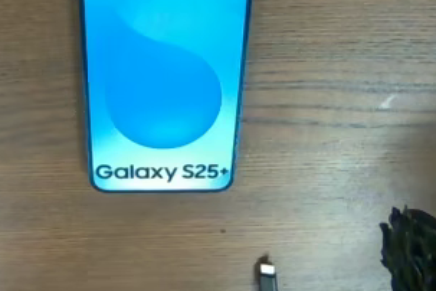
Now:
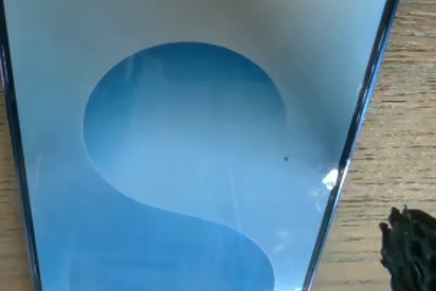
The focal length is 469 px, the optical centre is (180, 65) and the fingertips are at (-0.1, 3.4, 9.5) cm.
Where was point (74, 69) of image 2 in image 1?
out of view
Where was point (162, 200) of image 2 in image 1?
[156, 33]
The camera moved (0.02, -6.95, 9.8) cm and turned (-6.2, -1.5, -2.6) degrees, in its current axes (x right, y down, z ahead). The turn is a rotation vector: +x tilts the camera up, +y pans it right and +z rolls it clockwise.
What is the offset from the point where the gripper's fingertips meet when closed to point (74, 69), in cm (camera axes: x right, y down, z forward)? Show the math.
Same point in image 1: out of view, so can't triangulate
Depth ≈ 9.3 cm
Right of the camera = (x − centre x) × depth ÷ focal length = (74 − 180) × 9.3 ÷ 469 = -2.1 cm
Down from the camera = (y − centre y) × depth ÷ focal length = (69 − 65) × 9.3 ÷ 469 = 0.1 cm
Offset = (right, down, depth) − fingertips = (-2.1, 0.1, 9.3) − (-0.1, 3.4, 9.5) = (-2.0, -3.3, -0.2) cm
Between the fingers? no
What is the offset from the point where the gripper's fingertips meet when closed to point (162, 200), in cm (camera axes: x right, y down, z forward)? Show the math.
Same point in image 1: (156, 33)
Lens distortion: small
Without the rotation = (156, 33) rotated by (6.2, 1.5, 2.6) degrees = (171, -19)
Shift in y = -19 − 200 = -219 px
Pixels from centre = -19 − 65 = -84 px
Depth = (focal length × move down − pixels from centre × move ahead) ÷ shift = (469 × (-6.95) − (-84) × 9.8) ÷ (-219) = (-3259.55 − (-823.2)) ÷ (-219) = -2436.35 ÷ (-219) = 11.1 cm
Right of the camera = (x − centre x) × depth ÷ focal length = (162 − 180) × 11.1 ÷ 469 = -0.4 cm
Down from the camera = (y − centre y) × depth ÷ focal length = (200 − 65) × 11.1 ÷ 469 = 3.2 cm
Offset = (right, down, depth) − fingertips = (-0.4, 3.2, 11.1) − (-0.1, 3.4, 9.5) = (-0.3, -0.2, 1.6) cm
Between the fingers? maybe
